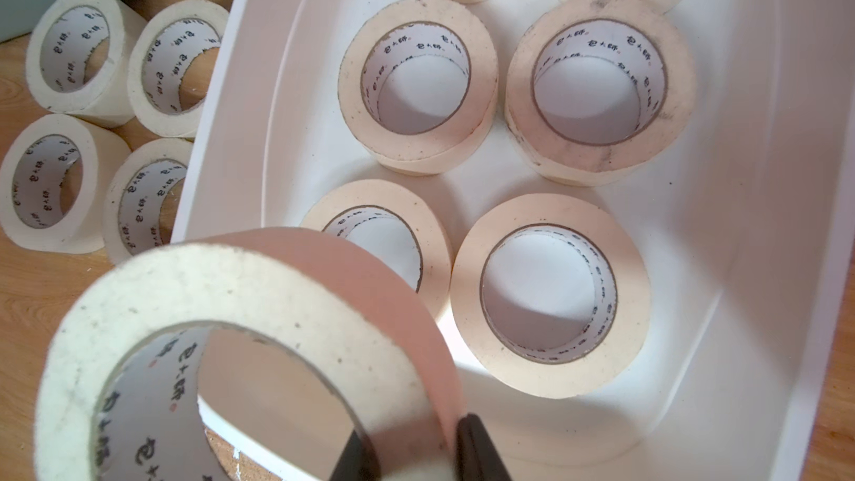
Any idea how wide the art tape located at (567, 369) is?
Best guess: 10.4 cm.
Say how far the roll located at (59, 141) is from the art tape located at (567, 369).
Looks like 44.1 cm.
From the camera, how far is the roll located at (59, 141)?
About 31.2 cm.
